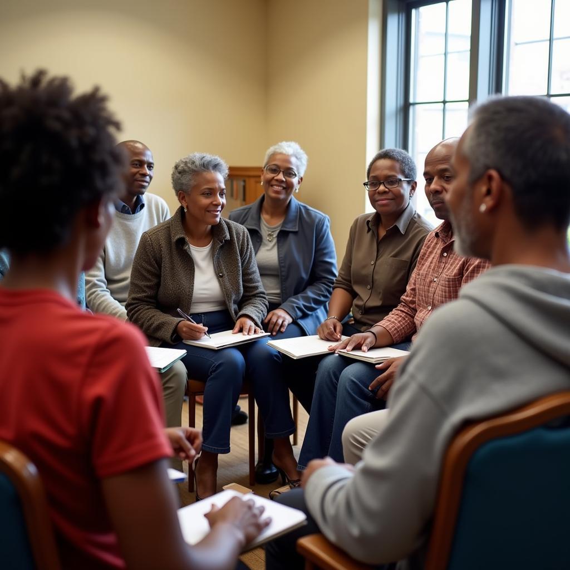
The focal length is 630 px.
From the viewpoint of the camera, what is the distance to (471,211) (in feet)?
3.52

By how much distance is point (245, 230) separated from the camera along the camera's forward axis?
302cm

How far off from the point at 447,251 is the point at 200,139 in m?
3.06

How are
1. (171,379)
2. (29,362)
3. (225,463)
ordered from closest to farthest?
(29,362)
(171,379)
(225,463)

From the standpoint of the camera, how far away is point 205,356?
2615mm

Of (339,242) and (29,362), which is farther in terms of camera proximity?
(339,242)

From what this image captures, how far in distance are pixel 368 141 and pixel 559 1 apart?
134cm

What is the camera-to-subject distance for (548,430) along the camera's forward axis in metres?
0.89

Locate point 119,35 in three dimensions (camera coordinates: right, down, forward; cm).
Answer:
(-117, -176, 444)

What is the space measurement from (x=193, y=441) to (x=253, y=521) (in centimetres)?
33

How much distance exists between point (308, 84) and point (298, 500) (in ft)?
12.5

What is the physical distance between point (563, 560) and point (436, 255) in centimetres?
149

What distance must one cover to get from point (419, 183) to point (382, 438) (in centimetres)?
345

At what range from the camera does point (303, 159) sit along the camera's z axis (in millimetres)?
3559

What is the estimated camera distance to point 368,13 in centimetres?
401

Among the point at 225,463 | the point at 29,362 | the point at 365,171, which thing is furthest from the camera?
the point at 365,171

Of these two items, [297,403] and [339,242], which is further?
[339,242]

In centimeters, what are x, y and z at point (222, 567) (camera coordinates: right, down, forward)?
(-9, 43, 95)

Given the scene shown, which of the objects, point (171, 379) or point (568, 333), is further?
point (171, 379)

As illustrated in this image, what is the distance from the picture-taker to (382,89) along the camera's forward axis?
4137 millimetres

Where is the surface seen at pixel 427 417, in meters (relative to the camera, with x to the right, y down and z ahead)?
(0.21, 0.19, 0.92)

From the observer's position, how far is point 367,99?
4102mm

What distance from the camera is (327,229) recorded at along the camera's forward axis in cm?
337
